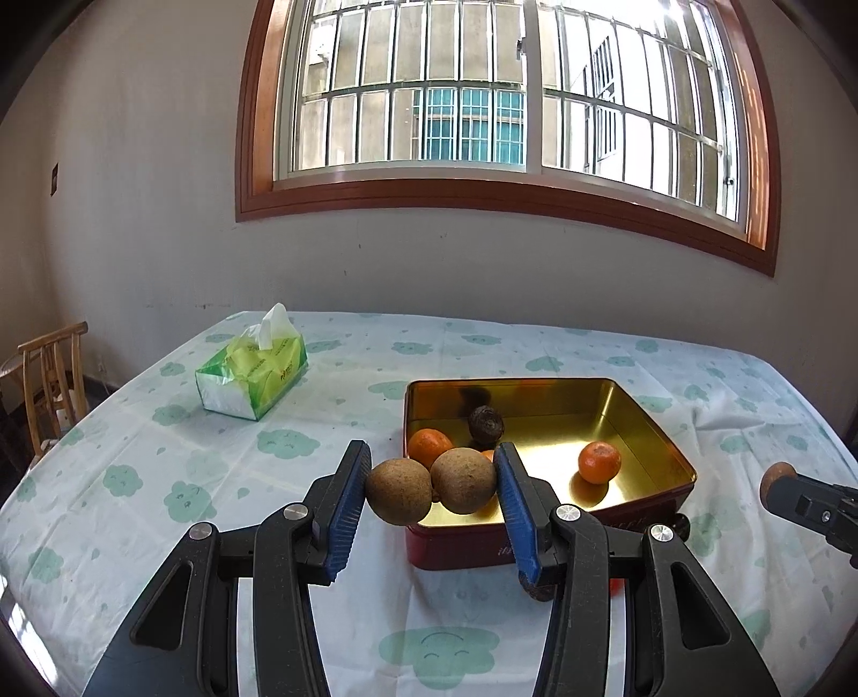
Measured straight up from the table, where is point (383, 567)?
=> About 0.0 inches.
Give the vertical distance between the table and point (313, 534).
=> About 5.6 inches.
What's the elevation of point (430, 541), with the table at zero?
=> About 1.6 inches.
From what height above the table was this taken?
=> About 8.5 inches.
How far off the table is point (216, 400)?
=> About 0.7 inches.
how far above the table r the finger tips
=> About 4.9 inches.
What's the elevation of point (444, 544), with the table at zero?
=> About 1.4 inches.
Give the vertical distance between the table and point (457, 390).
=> About 1.5 inches.
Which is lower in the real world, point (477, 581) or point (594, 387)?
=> Point (477, 581).
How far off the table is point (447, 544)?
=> About 1.4 inches.
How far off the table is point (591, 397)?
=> About 1.0 inches.
